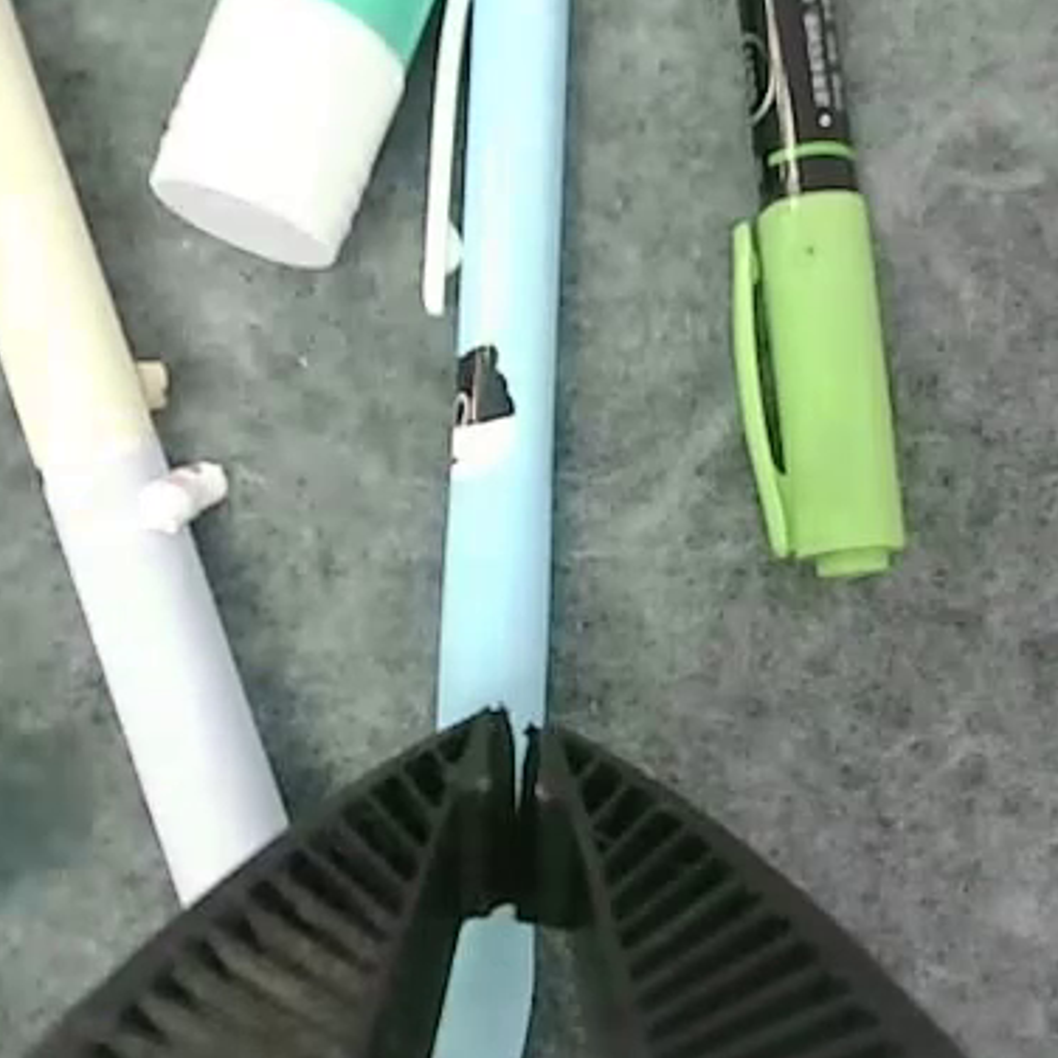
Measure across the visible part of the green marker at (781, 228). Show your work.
Real span ≈ 1.5 cm
Edge pixels: (732, 234), (869, 220)
Span in pixels = √((869 − 732)² + (234 − 220)²) = 138 px
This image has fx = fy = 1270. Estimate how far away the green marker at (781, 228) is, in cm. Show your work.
Depth = focal length × real span ÷ span in pixels = 1270 × 1.5 ÷ 138 = 13.8 cm
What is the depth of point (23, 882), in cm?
13.2
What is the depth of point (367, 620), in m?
0.138
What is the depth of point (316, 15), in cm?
12.7
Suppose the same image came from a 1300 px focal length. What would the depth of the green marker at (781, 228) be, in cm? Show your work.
Depth = focal length × real span ÷ span in pixels = 1300 × 1.5 ÷ 138 = 14.1 cm
